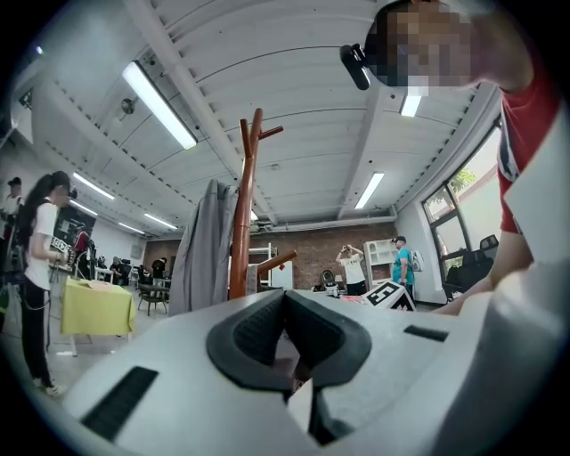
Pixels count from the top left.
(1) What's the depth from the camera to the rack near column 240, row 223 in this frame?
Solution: 0.25m.
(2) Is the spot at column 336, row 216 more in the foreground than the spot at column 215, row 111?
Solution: No.
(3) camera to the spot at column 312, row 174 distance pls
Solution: 2.40m.
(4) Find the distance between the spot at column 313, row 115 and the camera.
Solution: 1.36m.
